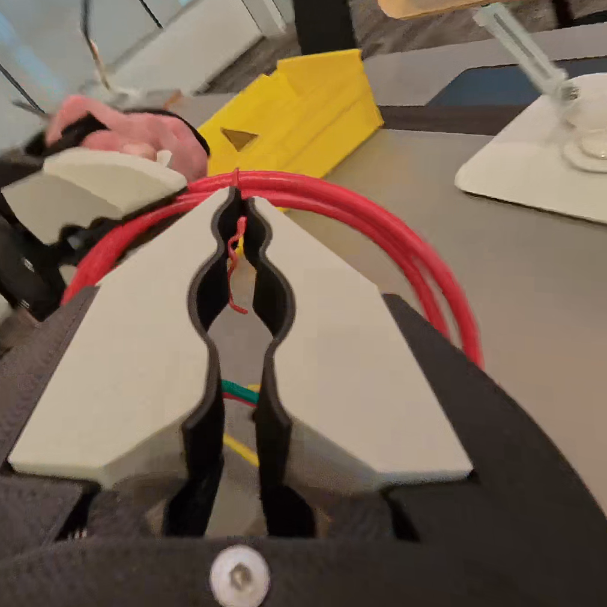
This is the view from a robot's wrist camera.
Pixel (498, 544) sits 6.4 cm from the camera.
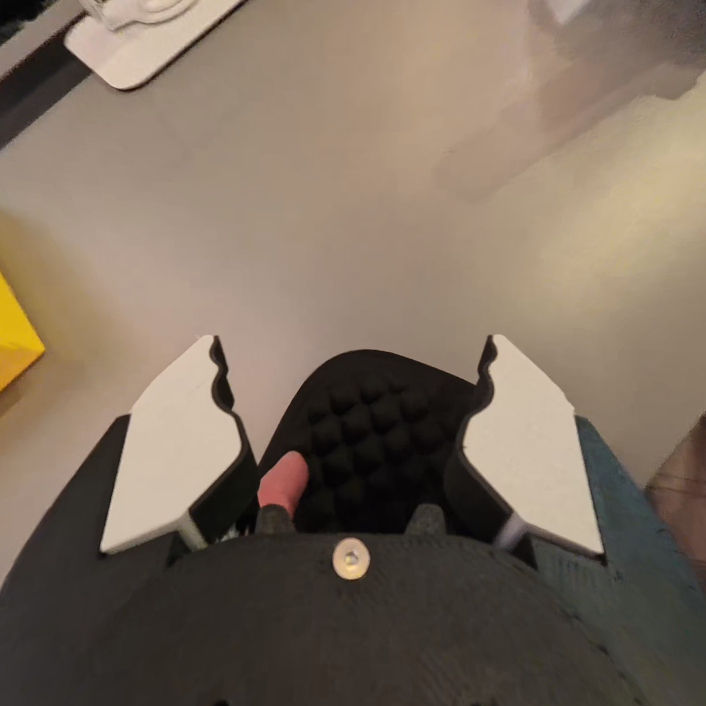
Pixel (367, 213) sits 20.5 cm from the camera.
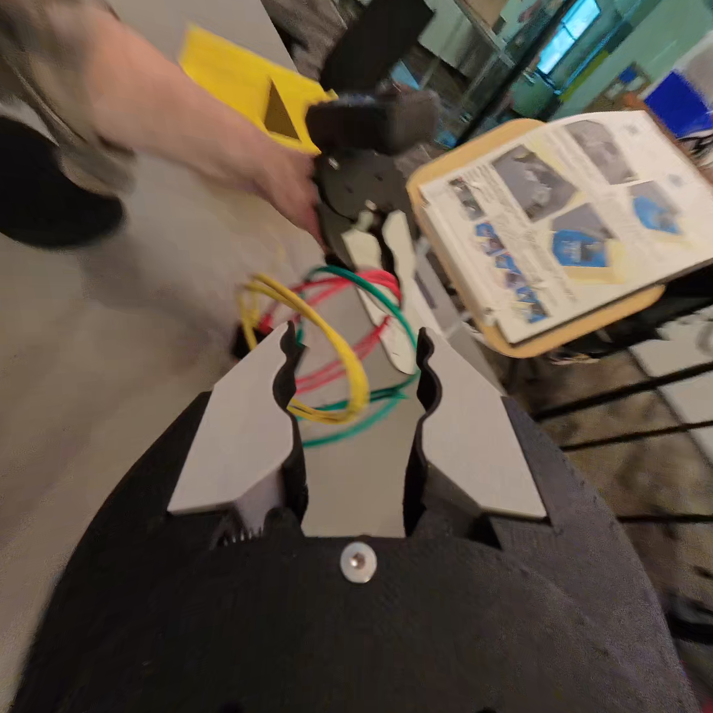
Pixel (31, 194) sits 32.8 cm from the camera.
